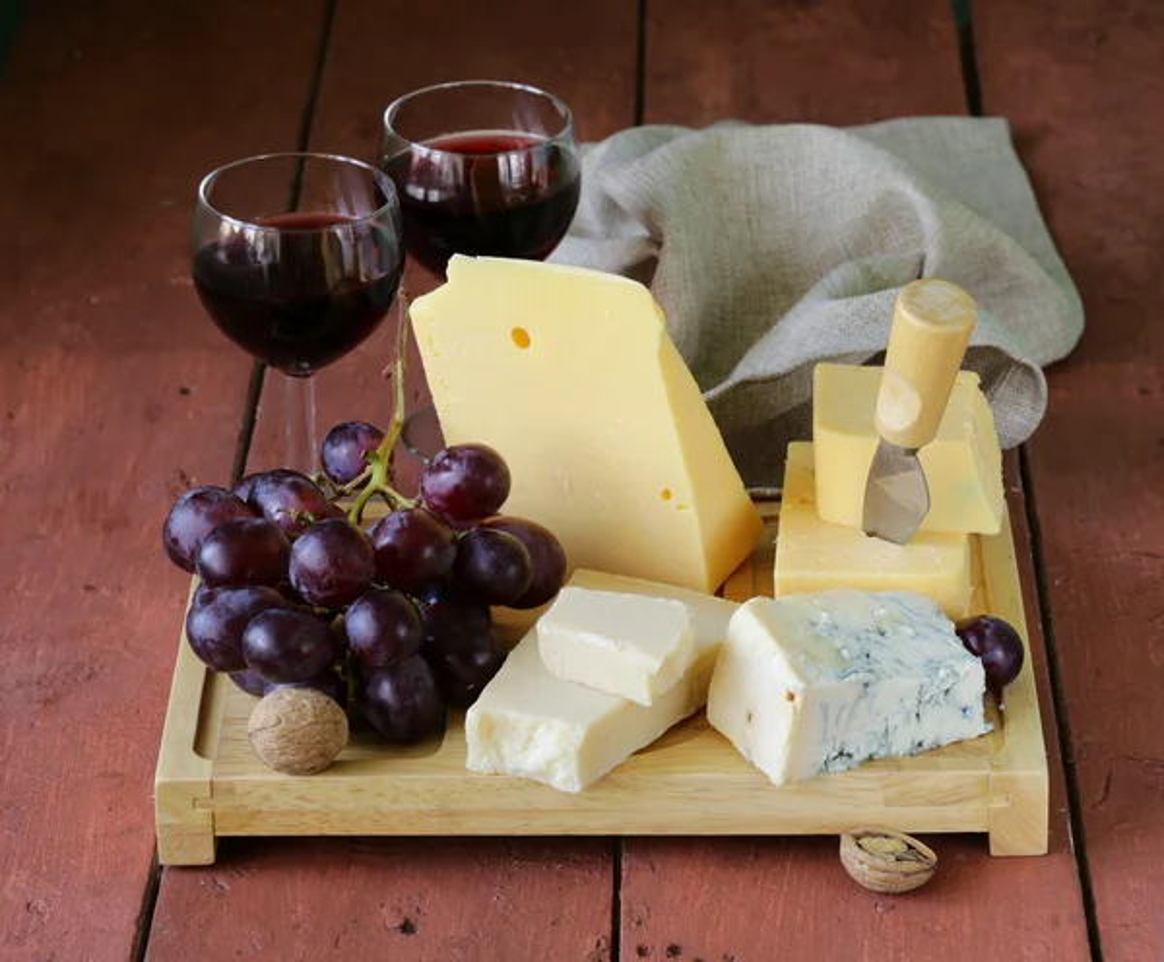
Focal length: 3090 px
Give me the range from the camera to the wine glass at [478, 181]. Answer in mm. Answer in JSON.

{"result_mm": 1231}

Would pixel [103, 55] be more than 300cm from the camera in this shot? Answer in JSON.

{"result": false}

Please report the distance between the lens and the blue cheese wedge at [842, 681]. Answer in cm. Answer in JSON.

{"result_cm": 104.7}

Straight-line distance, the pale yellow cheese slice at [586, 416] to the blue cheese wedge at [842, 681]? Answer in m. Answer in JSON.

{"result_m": 0.158}

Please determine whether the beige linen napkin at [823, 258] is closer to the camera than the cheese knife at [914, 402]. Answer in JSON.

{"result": false}

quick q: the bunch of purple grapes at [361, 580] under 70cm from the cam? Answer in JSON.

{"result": false}

